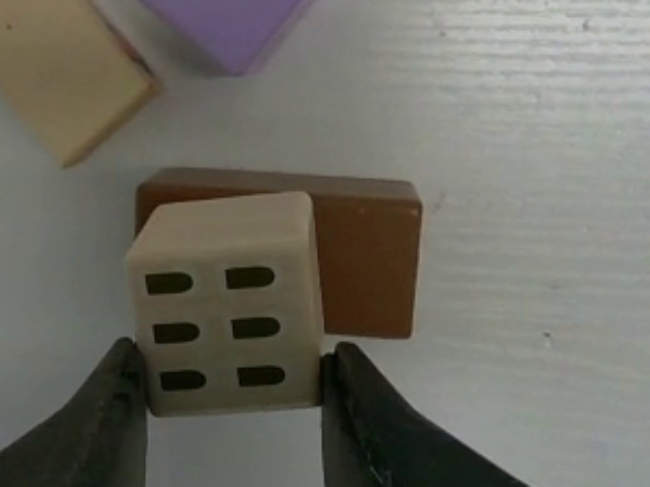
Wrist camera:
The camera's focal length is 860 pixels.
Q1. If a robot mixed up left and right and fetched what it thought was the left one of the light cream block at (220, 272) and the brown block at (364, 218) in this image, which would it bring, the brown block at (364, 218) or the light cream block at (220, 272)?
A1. The brown block

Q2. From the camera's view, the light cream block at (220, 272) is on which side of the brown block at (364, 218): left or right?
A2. Left

